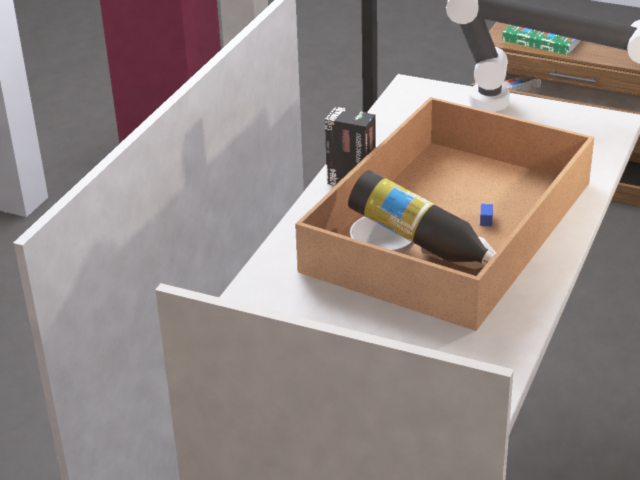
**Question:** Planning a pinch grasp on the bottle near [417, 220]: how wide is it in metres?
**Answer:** 0.08

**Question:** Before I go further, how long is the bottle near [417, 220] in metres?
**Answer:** 0.31

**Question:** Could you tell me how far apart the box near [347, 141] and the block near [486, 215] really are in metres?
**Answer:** 0.35

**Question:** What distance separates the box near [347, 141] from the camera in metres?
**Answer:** 2.76

